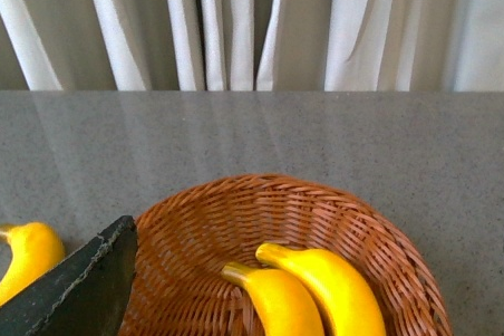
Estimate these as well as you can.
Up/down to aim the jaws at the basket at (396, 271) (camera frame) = Down.
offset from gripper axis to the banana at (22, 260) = 8.6 inches left, then 7.7 inches down.
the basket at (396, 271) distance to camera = 12.3 inches.
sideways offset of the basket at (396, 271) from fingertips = 2.8 inches right.
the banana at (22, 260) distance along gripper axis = 6.9 inches.
